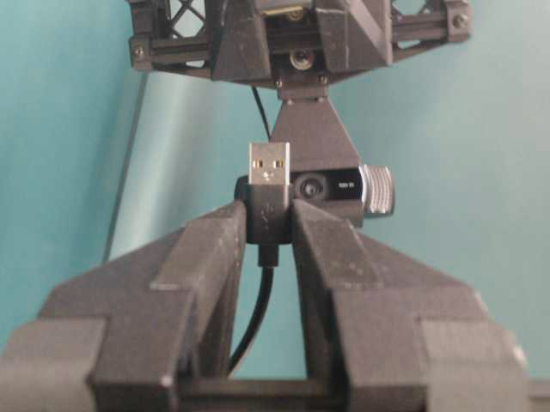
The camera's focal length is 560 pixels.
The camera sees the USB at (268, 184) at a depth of 0.159 meters.
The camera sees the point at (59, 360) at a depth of 0.068 meters.
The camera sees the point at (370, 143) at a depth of 0.641 meters.
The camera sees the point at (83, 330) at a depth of 0.073 meters.
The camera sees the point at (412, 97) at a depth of 0.638 meters.
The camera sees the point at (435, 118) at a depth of 0.626 meters.
